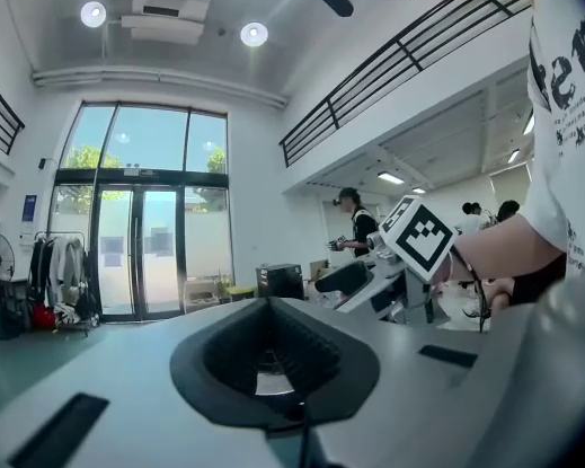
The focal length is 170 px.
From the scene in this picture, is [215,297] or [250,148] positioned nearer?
[215,297]

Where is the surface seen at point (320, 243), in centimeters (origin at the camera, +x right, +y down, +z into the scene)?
(89.8, 29.2, 547.0)

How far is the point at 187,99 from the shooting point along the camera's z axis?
3276mm

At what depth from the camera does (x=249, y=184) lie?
13.958 ft

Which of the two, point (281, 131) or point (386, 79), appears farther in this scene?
point (281, 131)

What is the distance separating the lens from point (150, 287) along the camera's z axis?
9.454ft

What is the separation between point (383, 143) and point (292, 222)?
3.073 meters

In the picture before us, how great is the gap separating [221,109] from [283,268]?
4813mm

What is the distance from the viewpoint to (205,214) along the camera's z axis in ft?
12.189

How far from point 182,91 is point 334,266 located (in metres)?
7.024

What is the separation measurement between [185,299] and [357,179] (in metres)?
5.638

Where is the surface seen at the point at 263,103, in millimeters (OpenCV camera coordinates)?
(-833, -4160, 4461)

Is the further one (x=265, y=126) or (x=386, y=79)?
(x=265, y=126)

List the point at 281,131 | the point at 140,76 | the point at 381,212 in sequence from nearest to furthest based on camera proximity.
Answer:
the point at 140,76 → the point at 281,131 → the point at 381,212

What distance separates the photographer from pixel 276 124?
16.093 feet

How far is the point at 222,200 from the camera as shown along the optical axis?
13.063ft

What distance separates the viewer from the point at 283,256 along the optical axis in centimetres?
463.8

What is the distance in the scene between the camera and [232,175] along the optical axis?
4.024 metres

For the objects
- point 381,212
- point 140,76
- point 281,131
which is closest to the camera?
point 140,76

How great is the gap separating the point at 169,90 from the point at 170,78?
35.1cm

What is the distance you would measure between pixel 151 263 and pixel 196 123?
3.910 metres

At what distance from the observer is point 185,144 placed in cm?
353.2

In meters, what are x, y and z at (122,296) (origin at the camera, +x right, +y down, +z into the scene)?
(-3.508, 1.444, 2.504)
